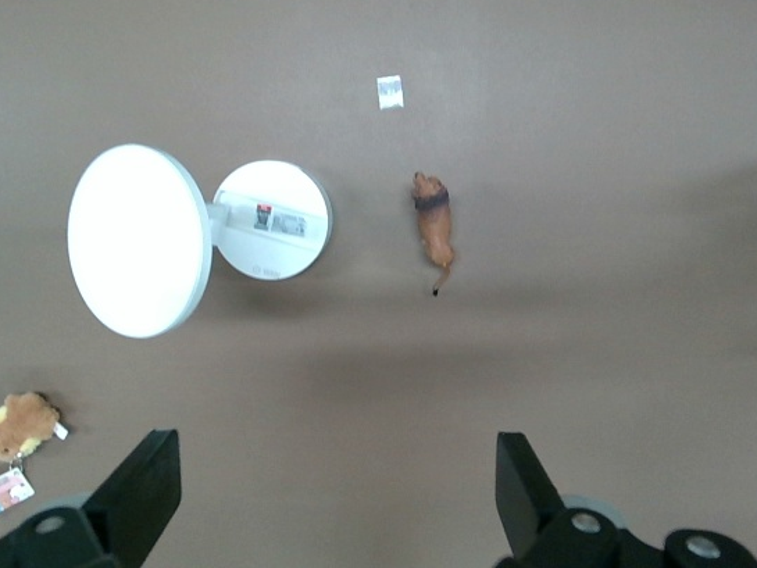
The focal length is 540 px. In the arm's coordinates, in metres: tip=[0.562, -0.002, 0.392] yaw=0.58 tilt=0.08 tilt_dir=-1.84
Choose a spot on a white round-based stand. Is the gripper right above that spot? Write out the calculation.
White round-based stand: at (142, 227)
Spot straight below the gripper: (385, 247)
Gap right in the image ≈ -0.138 m
Gap up in the image ≈ 0.050 m
Image right, in the arm's axes = (cos(yaw), sin(yaw)) = (cos(0.58), sin(0.58)) = (0.836, 0.548)
Image up, in the arm's axes = (-sin(yaw), cos(yaw)) = (-0.548, 0.836)
Move = gap right · image right + gap up · image up = -0.138 · (0.836, 0.548) + 0.050 · (-0.548, 0.836) = (-0.143, -0.034) m
Goal = tip + move = (0.562, -0.002) + (-0.143, -0.034) = (0.419, -0.036) m
Length of the move = √((-0.143)² + (-0.034)²) = 0.147 m
Lined up (within 0.02 m)? 0.147 ≥ 0.02, so no
